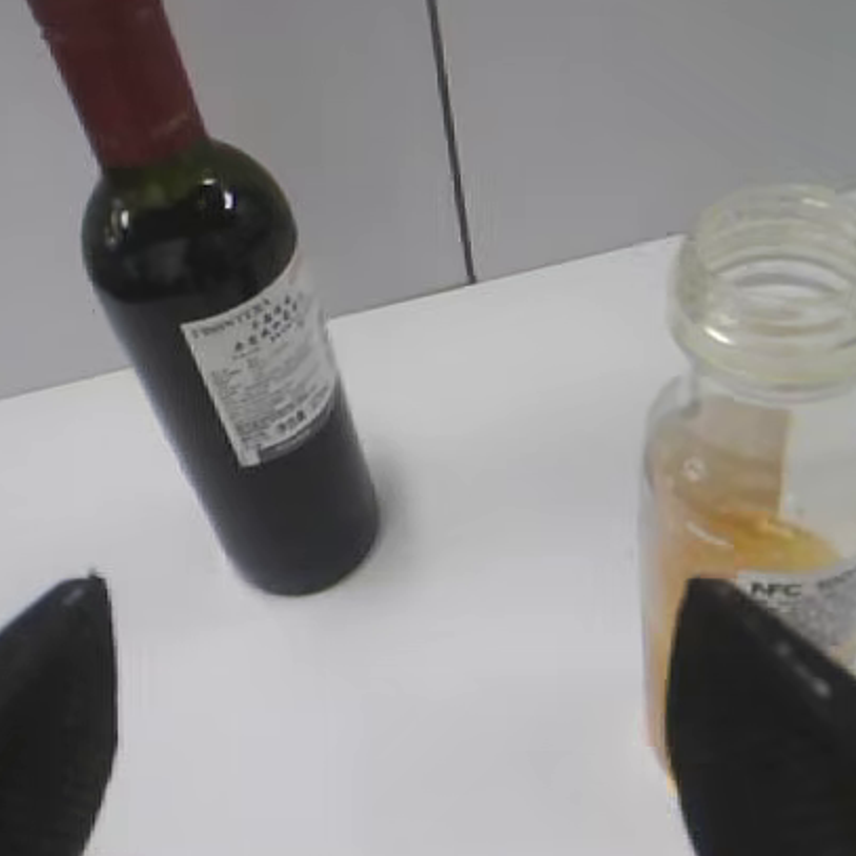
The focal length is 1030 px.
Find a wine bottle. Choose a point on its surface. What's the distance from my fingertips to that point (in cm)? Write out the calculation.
Where the fingertips would meet: at (389, 659), depth: about 12.0 cm
Wine bottle: at (192, 261), depth: about 26.6 cm
Forward = object depth - fingertip depth = 26.6 - 12.0 = 14.6 cm
Right of the fingertips: about -4.8 cm
Down from the fingertips: about -6.3 cm
Distance = sqrt(forward^2 + right^2 + down^2) = sqrt(14.6^2 + (-4.8)^2 + (-6.3)^2) = 16.6 cm
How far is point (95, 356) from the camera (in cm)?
45.8
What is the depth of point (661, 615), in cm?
25.7
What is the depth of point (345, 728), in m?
0.318
